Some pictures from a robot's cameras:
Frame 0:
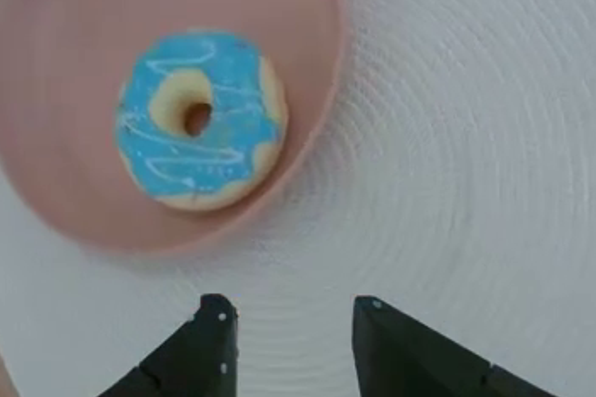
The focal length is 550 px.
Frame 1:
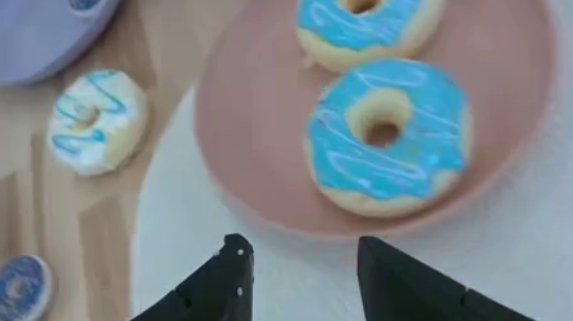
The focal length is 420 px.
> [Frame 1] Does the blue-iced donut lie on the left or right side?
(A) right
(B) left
(A) right
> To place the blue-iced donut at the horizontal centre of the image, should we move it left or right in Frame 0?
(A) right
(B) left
(A) right
